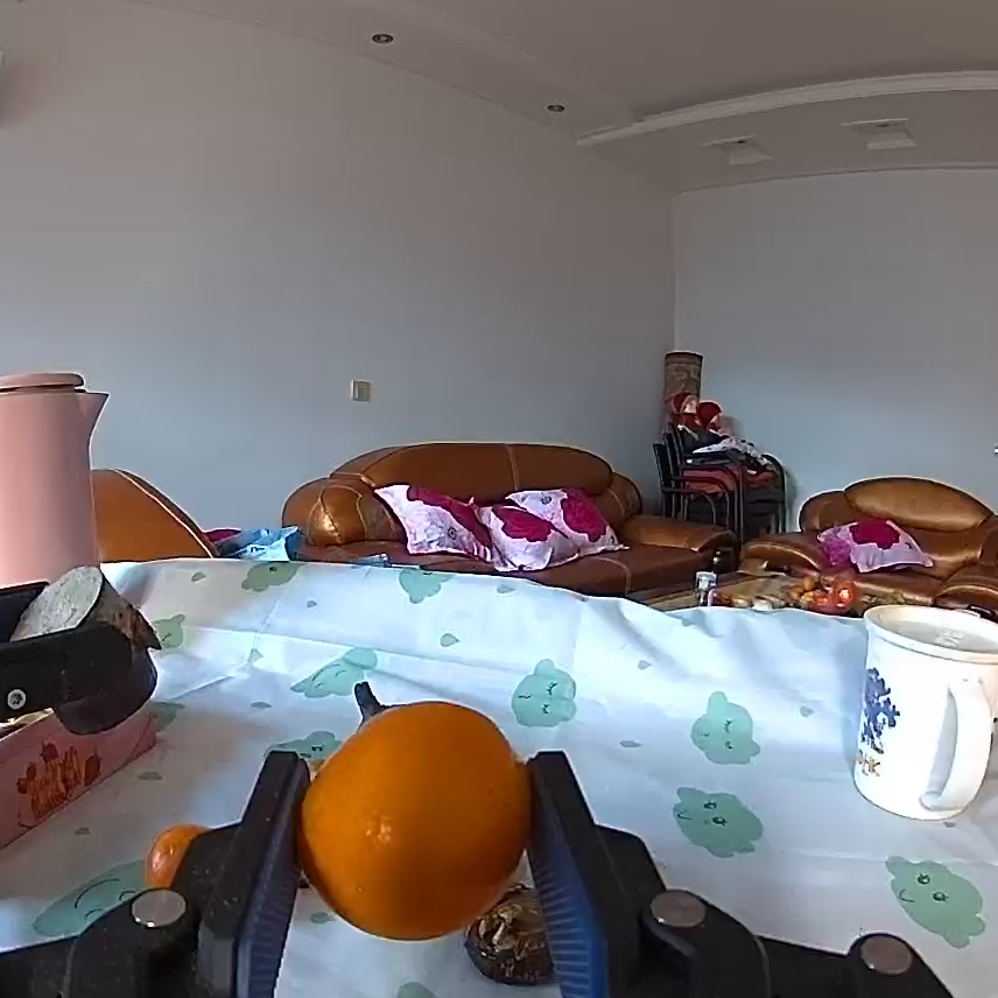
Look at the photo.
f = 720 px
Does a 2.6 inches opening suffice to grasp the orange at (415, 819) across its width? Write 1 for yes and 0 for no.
1
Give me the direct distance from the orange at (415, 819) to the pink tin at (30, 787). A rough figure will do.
Around 11 inches, point to point.
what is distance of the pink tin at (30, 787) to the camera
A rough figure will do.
Looks like 12 inches.
